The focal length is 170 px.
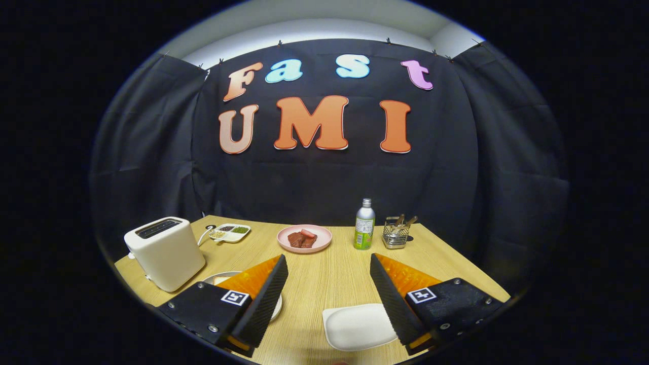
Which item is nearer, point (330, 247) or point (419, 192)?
point (330, 247)

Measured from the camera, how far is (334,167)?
30.81 inches

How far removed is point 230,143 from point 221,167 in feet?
0.598

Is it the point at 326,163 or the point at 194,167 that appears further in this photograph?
the point at 194,167

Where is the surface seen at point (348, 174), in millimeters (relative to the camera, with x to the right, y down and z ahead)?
(90, -80, 782)

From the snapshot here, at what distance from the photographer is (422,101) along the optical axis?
2.099 ft

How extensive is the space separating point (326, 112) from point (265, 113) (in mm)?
344

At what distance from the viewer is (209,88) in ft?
2.596

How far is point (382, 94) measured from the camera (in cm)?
66.8

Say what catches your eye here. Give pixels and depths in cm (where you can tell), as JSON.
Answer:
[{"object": "table", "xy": [324, 274], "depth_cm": 39.8}, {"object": "white tray", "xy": [355, 327]}, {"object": "toaster", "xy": [165, 252]}]

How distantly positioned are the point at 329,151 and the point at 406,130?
1.299 ft

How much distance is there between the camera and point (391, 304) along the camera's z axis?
73mm

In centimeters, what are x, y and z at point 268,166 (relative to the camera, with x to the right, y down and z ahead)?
(-32.0, -13.8, 83.0)

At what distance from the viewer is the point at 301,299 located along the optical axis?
0.935 ft

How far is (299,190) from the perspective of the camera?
0.828m

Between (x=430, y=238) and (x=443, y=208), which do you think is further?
(x=443, y=208)

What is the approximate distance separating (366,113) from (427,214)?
2.154ft

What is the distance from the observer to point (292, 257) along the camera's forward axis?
0.480 metres
